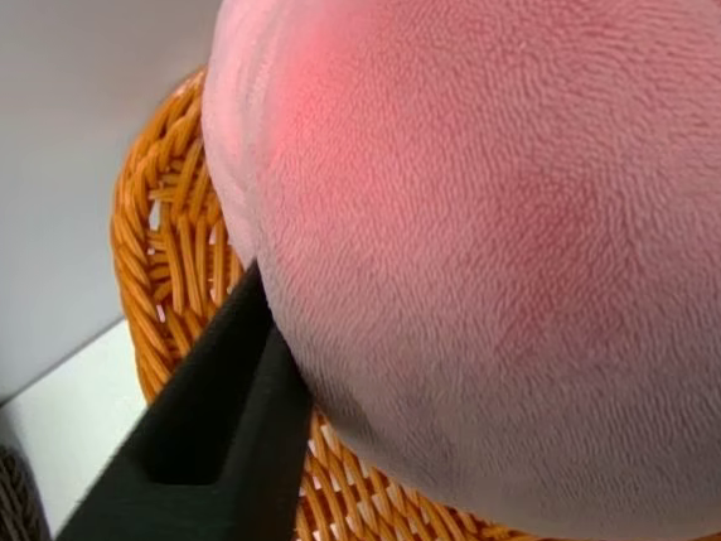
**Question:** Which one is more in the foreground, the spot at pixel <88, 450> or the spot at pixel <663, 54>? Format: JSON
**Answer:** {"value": "spot at pixel <663, 54>"}

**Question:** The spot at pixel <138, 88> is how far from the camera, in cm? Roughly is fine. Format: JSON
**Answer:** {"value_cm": 23}

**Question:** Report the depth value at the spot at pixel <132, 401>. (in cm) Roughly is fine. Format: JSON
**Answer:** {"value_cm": 41}

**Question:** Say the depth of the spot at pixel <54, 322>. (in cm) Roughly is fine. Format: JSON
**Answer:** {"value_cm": 39}

